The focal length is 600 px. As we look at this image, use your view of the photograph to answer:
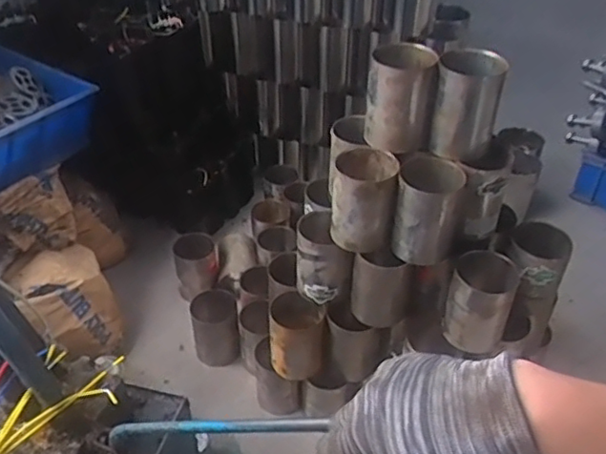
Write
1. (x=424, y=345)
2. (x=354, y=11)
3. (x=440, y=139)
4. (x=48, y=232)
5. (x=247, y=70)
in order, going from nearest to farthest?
(x=440, y=139) < (x=424, y=345) < (x=48, y=232) < (x=354, y=11) < (x=247, y=70)

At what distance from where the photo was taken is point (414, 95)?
0.83 metres

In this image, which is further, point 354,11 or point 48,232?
point 354,11

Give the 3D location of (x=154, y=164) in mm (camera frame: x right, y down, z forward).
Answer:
(-350, -147, 1407)

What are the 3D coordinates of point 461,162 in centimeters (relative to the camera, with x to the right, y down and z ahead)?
(22.2, -9.0, 83.9)

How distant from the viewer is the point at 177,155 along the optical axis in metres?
1.42

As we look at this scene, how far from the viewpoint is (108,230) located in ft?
4.63

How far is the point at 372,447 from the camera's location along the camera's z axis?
0.38 meters

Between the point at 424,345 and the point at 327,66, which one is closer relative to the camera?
the point at 424,345

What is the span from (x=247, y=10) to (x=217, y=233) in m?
0.55

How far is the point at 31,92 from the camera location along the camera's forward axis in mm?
1258

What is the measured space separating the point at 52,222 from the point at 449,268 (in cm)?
76.2

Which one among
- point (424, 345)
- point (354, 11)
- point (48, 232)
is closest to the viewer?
point (424, 345)

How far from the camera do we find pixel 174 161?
141.7 cm

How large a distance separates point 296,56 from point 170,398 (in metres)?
0.92

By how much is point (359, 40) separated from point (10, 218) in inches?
33.34

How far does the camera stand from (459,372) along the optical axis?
1.268 feet

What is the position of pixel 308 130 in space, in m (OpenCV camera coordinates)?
(0.015, -0.252, 1.555)

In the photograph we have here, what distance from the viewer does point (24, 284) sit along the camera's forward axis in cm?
110.7

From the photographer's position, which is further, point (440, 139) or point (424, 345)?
point (424, 345)

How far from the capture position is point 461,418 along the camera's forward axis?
364mm

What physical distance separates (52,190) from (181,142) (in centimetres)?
33.8

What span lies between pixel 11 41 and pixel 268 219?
72.8 centimetres
